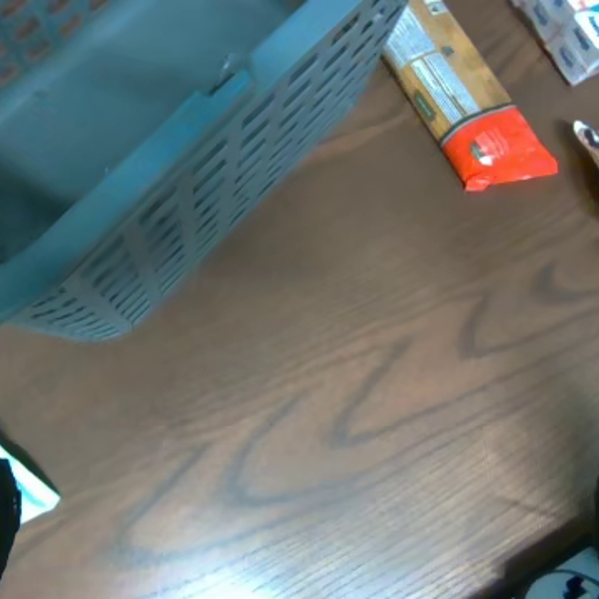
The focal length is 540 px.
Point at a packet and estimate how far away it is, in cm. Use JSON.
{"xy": [493, 148], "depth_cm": 48.5}
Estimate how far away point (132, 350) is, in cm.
44.6
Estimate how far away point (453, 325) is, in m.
0.47
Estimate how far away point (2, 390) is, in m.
0.43
